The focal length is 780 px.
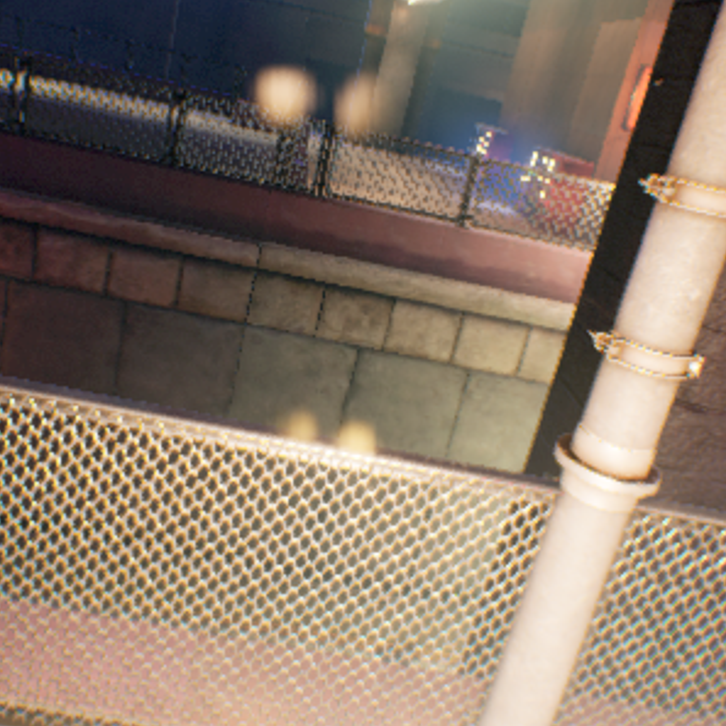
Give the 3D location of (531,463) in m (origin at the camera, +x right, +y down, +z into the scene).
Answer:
(1.15, 0.66, 5.59)

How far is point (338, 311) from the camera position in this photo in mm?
13330

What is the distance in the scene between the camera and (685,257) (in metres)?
1.99

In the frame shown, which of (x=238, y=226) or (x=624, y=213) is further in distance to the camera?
(x=238, y=226)

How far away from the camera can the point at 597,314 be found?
4.93 metres

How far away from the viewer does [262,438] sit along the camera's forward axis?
2183 millimetres

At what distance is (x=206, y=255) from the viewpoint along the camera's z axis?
41.5 feet

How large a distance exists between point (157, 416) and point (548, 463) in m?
3.65

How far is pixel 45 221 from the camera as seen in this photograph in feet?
40.2

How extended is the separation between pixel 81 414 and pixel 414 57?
3259 cm

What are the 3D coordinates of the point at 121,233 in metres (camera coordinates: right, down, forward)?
(-3.97, -2.17, 12.42)

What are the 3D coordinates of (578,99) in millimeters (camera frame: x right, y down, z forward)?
(6335, -7974, 22970)

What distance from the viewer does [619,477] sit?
219 centimetres

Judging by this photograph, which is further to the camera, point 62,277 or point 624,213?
point 62,277

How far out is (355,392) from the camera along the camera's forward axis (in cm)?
1396

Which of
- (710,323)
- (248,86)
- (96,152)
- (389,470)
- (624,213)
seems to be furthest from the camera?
(248,86)

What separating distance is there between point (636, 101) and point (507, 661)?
800 inches

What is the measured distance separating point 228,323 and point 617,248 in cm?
937

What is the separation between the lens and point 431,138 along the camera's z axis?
47.4m

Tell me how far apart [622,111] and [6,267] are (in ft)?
51.5

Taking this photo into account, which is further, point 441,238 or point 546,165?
point 546,165

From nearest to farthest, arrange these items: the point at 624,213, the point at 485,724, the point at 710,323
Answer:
the point at 485,724
the point at 710,323
the point at 624,213

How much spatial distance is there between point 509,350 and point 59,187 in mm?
8107
